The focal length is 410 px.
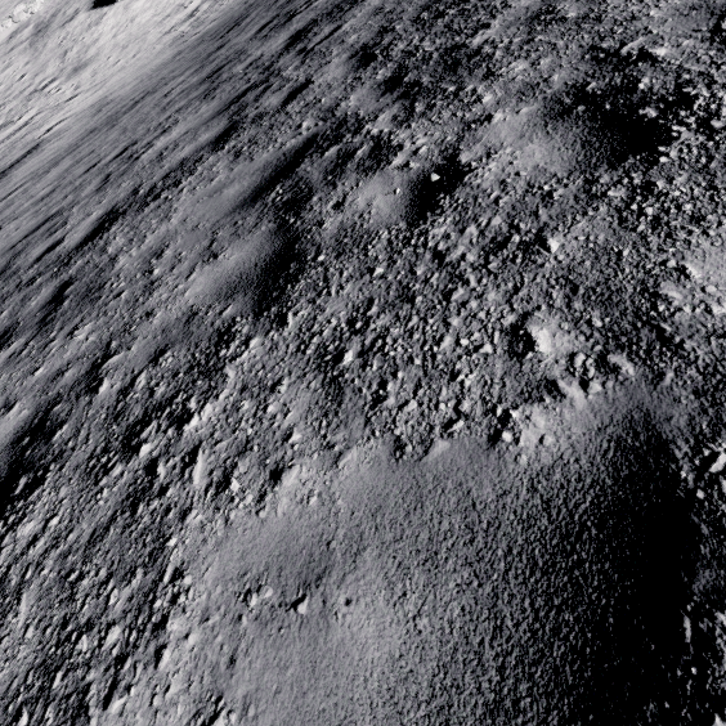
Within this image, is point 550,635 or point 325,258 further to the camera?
point 325,258

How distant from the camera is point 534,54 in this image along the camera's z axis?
10.8 ft

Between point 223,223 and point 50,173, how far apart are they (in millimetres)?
10671

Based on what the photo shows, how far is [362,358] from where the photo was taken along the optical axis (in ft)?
6.41

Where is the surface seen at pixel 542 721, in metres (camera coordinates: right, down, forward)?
(0.42, 0.85, 0.97)

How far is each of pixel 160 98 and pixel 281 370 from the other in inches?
492

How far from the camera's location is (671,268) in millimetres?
1605

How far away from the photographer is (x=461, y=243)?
86.7 inches

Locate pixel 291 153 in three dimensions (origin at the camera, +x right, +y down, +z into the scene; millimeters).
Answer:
(-721, -2103, 4150)

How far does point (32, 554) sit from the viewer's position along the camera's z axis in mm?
1992

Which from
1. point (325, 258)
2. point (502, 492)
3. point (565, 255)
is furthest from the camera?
point (325, 258)

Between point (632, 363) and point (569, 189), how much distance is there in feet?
3.69

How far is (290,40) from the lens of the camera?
8277 millimetres

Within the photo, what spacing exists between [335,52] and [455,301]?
19.8 ft

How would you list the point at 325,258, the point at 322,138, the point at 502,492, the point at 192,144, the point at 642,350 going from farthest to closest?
the point at 192,144, the point at 322,138, the point at 325,258, the point at 642,350, the point at 502,492

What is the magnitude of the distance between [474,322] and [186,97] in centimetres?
1054

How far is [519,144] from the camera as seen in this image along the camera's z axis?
2570 millimetres

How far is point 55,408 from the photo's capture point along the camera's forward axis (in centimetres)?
280

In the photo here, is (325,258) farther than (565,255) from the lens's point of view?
Yes

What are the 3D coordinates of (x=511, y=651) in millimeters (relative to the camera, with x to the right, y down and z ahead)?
(386, 752, 1074)

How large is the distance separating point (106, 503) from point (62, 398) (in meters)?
1.27

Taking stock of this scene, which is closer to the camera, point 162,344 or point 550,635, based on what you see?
point 550,635

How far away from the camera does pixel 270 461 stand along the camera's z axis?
5.84ft
